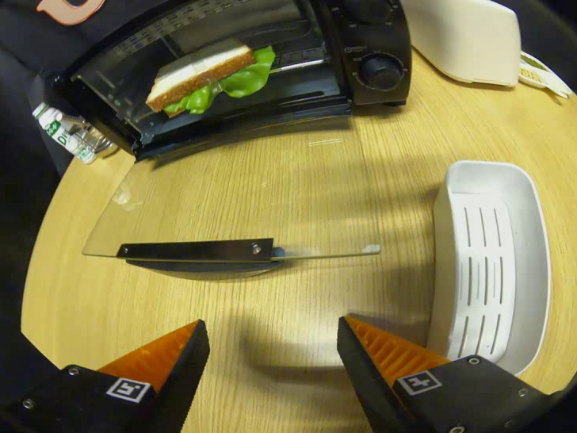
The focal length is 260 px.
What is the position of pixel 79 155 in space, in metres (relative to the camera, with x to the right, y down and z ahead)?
(-0.390, -0.135, 0.361)

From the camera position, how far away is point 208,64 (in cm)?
18.0

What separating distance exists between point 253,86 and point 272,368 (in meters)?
0.263

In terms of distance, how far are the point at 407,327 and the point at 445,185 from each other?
0.106 meters

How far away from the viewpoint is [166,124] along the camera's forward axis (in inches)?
10.44

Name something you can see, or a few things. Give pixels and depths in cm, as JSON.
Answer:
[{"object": "light wood-grain table", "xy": [399, 186], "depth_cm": 19.2}]

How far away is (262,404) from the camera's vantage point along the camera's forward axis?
0.142 m

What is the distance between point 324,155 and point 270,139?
6.3 centimetres

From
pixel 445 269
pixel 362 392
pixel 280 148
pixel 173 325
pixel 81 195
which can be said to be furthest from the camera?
pixel 81 195

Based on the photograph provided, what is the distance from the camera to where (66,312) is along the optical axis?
0.236 metres

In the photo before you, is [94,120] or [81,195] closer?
[94,120]

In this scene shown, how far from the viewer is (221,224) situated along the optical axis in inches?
8.63

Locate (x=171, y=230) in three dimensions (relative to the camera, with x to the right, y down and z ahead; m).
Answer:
(-0.112, 0.015, 0.231)

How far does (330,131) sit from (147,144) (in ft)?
0.699

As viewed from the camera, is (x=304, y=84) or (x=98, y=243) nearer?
(x=304, y=84)

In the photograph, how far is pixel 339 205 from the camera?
19.7 cm

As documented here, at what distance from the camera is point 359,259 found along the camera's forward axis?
0.175 metres

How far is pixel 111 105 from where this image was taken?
21.2cm
